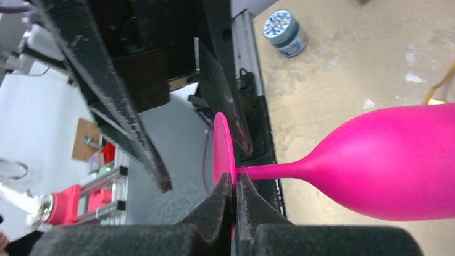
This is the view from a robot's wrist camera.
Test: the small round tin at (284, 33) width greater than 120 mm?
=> Nope
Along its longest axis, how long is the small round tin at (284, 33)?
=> Approximately 89 mm.
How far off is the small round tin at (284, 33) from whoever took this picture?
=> The small round tin at (284, 33) sits about 492 mm away.
